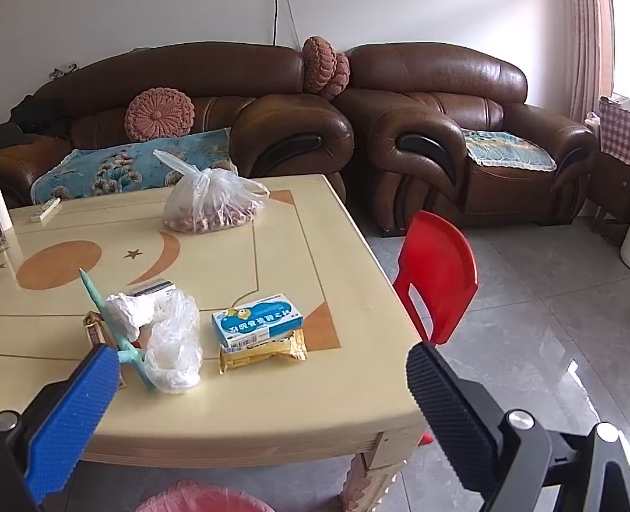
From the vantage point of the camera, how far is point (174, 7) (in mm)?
1655

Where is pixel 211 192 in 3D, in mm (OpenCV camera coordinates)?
(-215, -133, 722)

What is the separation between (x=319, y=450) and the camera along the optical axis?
392mm

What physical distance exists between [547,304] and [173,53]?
2209 mm

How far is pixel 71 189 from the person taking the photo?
4.049ft

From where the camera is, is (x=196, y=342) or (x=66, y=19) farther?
(x=66, y=19)

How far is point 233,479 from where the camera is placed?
0.70 meters

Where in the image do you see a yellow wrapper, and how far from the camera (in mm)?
(263,352), 417 mm

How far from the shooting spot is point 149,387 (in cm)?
37.7

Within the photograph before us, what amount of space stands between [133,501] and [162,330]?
22.00 inches

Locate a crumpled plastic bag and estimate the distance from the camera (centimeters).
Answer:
(172, 352), 38.6 centimeters

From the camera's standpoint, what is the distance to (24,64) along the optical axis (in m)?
1.56

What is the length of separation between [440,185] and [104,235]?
1375mm

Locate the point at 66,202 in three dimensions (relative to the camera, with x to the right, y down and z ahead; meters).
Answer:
(-0.755, -0.164, 0.898)

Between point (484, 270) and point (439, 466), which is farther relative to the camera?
point (484, 270)

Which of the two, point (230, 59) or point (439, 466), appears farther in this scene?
point (230, 59)

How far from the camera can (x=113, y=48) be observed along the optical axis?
168.8 centimetres

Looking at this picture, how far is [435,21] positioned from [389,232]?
154.7 cm

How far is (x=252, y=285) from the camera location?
0.57m
